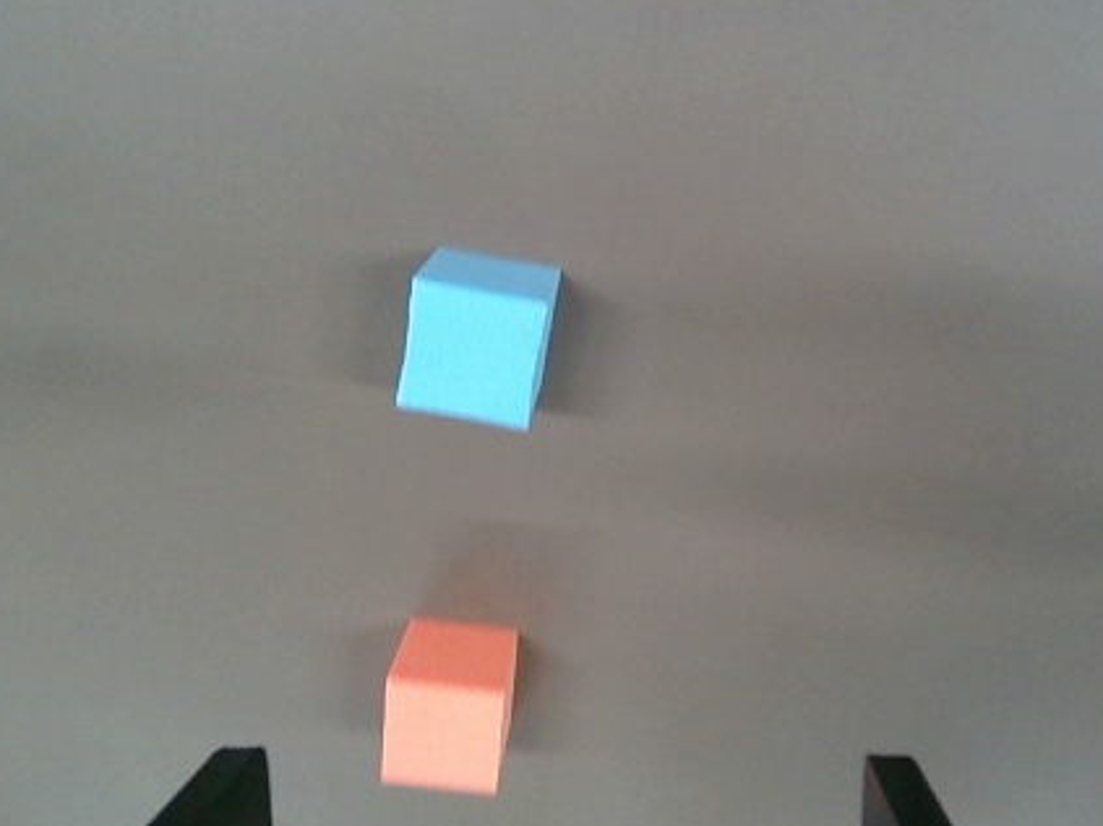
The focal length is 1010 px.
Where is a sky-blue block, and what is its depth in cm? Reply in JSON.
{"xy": [483, 308], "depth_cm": 43.1}
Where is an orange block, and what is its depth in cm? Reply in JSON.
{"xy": [455, 668], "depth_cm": 52.2}
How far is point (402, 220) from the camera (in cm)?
48.0
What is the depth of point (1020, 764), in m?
0.593
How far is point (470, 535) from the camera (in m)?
0.539
